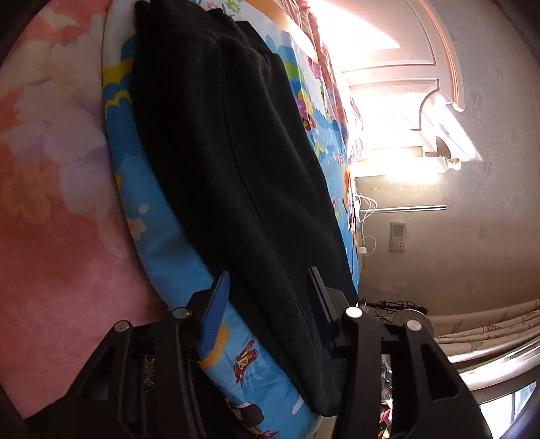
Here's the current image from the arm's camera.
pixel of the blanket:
(162, 236)
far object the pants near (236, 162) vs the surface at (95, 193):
The pants near (236, 162).
